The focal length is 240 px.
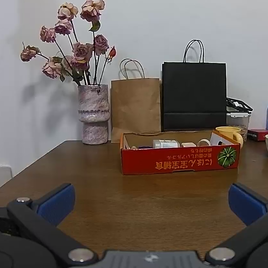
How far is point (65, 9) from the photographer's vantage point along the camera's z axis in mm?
772

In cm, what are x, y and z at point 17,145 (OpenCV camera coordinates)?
(-59.8, 6.5, 113.1)

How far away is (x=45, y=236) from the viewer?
70mm

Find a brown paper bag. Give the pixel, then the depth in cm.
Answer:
(135,104), 98.2 cm

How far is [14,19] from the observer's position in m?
1.01

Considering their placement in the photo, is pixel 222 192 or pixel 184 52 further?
pixel 184 52

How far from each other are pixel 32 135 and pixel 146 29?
0.73m

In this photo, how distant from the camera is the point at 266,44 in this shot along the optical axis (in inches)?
37.15

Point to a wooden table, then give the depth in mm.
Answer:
(122, 200), 485 mm

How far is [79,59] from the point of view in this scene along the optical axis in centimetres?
82.1

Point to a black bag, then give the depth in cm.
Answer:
(194, 95), 91.2 cm

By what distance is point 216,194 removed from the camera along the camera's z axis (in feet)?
1.59

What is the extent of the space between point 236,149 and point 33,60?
0.96 meters

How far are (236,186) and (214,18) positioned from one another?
1.03 meters

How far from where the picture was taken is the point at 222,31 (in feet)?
3.13

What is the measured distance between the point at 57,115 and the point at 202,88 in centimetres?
65.7

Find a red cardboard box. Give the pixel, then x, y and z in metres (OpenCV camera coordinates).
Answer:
[179, 160], at (0.120, 0.070, 0.623)

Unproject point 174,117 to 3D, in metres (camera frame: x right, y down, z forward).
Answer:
(0.157, -0.062, 0.934)

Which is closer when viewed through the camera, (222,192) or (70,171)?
(222,192)

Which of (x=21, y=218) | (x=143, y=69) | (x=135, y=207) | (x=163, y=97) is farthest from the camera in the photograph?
(x=143, y=69)

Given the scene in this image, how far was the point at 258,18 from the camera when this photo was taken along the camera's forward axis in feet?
3.03
